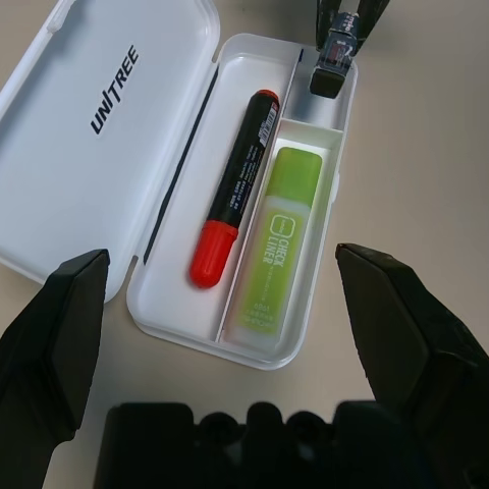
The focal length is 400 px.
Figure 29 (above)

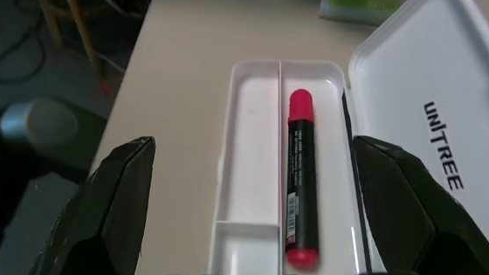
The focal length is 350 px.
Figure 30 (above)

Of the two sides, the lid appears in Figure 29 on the left.
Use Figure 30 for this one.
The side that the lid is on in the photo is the right.
